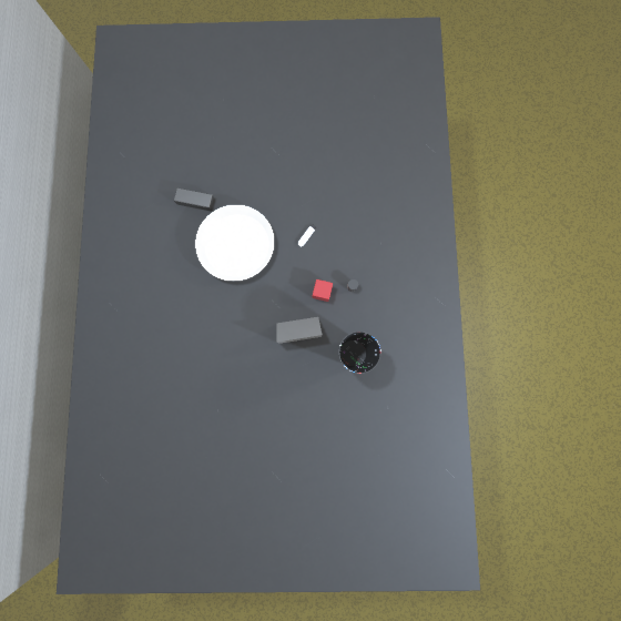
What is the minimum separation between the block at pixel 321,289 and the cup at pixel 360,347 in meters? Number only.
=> 0.077
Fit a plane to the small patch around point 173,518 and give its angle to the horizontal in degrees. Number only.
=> 0
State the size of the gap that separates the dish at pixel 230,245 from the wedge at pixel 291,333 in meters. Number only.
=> 0.097
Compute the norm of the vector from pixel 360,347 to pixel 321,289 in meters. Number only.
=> 0.128
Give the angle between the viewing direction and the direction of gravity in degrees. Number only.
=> 8
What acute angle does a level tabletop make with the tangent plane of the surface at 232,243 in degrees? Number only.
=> 0
